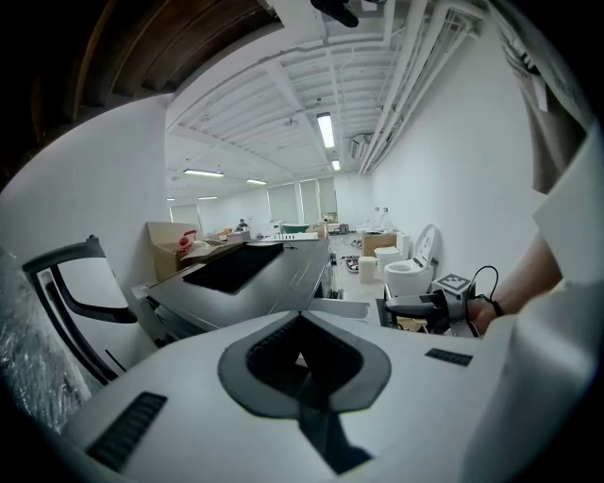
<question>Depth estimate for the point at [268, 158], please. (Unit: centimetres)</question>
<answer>Maybe 373.7 cm.</answer>
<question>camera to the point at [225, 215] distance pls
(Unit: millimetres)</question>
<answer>I'd say 5539 mm.</answer>
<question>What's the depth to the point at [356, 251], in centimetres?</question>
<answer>That's 390.0 cm.</answer>
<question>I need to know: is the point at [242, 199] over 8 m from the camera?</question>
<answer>no</answer>
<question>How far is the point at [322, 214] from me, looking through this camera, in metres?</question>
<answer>About 5.431 m.</answer>
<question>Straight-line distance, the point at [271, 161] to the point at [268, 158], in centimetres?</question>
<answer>That's roughly 25.0 cm.</answer>
